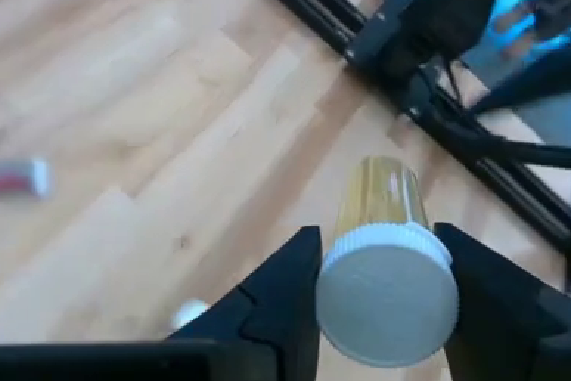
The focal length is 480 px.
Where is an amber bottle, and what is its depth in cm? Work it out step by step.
Location: (382, 282)
Edge pixels: (330, 246), (458, 285)
Span in the image = √((458 - 330)² + (285 - 246)²) = 134 px
Physical span ≈ 2.4 cm
Distance = focal length × physical span / span in the image = 480 × 2.4 / 134 = 8.6 cm
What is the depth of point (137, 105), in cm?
42.8
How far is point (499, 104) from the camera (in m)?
0.215
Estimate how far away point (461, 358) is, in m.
0.087
